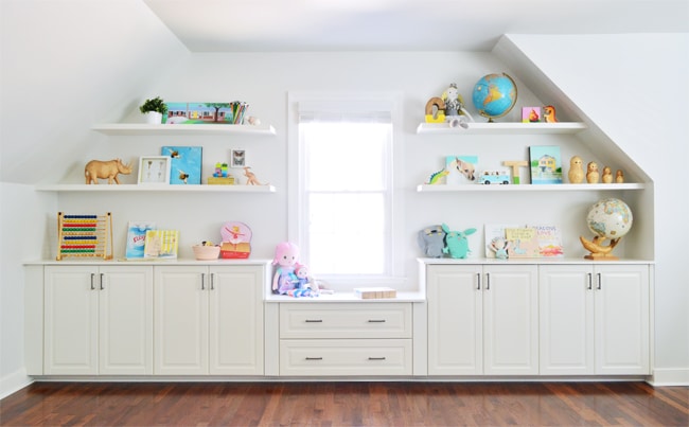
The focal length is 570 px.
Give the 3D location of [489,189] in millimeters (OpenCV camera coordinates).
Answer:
(1059, -178, 4160)

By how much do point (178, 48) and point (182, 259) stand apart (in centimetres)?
159

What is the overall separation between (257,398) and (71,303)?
1.50 metres

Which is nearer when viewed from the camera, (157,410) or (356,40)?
(157,410)

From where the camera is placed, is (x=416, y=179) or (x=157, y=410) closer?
(x=157, y=410)

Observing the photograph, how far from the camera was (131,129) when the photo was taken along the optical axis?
13.6ft

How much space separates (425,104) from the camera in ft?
14.7

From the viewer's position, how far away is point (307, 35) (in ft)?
13.3

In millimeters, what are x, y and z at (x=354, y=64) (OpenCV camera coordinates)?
(79, -1175, 4469)

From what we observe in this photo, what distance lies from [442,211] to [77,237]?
2.79 meters

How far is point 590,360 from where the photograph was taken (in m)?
3.99

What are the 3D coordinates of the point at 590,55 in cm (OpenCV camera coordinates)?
(176, -113, 407)

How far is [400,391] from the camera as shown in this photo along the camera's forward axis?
386 centimetres

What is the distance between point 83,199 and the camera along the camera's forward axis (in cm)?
442

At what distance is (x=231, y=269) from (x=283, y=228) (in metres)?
0.61

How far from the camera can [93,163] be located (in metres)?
4.21

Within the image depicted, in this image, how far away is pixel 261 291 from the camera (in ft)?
13.1

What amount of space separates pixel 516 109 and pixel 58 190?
3513mm

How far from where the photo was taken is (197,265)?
401cm

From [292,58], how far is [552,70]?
196 cm
